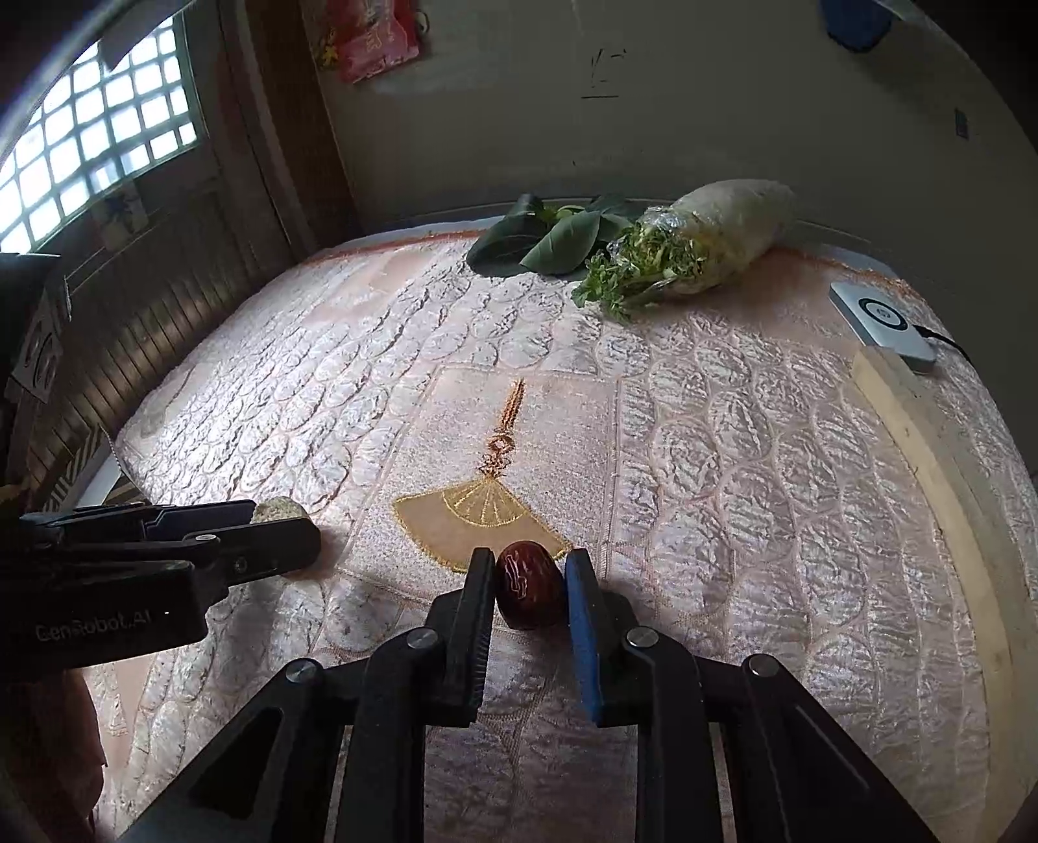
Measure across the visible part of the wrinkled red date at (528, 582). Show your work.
True span ≈ 2.6 cm
Endpoints: (521, 541), (537, 628)
Span in the image = √((537 - 521)² + (628 - 541)²) = 88 px
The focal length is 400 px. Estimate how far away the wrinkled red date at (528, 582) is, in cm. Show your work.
Distance from the camera = focal length · true span / span in the image = 400 · 2.6 / 88 = 11.8 cm
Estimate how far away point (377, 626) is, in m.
0.129
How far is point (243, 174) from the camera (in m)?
0.396
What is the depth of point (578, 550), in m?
0.114
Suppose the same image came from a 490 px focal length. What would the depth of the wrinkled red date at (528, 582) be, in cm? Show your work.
Distance from the camera = focal length · true span / span in the image = 490 · 2.6 / 88 = 14.5 cm
